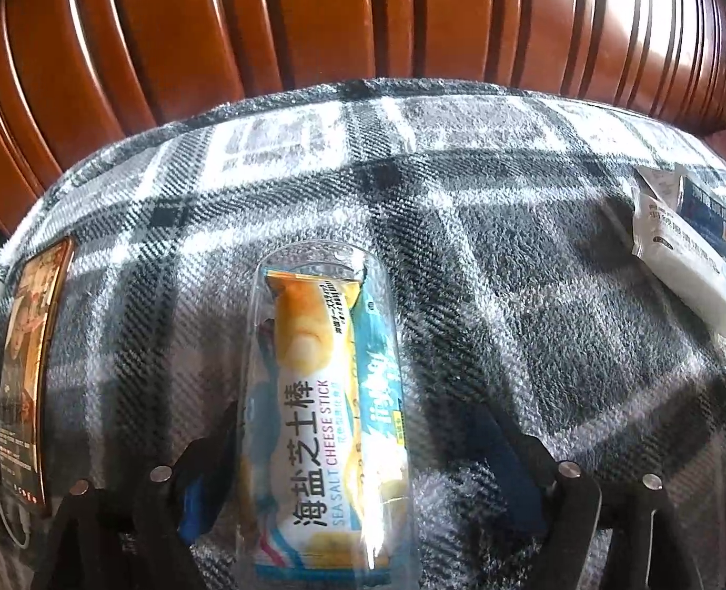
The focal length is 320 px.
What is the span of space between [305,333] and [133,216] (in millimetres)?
202

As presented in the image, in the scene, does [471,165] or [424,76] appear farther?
[424,76]

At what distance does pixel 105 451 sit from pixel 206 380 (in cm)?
7.6

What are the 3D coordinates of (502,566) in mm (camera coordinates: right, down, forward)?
(64, 120, 96)

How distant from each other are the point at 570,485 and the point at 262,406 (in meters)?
0.094

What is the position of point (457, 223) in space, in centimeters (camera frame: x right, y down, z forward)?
(6.1, -4.6, 19.8)

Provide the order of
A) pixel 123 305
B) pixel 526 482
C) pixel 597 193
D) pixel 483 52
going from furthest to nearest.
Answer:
pixel 483 52, pixel 597 193, pixel 123 305, pixel 526 482

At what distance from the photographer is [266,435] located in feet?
0.273

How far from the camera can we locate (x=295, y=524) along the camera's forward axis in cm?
6.7

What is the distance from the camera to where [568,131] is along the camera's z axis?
264 millimetres

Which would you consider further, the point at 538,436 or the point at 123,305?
the point at 123,305

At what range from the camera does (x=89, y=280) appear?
0.166 m

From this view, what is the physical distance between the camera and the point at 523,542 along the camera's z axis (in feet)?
0.333

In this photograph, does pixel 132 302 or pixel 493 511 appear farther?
pixel 132 302

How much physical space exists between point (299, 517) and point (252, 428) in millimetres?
31

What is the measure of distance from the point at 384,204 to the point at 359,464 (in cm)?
16.7

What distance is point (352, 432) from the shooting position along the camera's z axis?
3.35 inches

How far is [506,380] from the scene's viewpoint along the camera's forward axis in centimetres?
14.5

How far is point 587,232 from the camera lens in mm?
197

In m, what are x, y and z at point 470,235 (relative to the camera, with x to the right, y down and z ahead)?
(0.068, -0.038, 0.194)

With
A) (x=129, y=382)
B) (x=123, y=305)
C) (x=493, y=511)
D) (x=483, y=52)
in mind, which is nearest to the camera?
(x=493, y=511)

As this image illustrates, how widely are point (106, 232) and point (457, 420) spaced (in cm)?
26.9

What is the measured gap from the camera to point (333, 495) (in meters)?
0.073
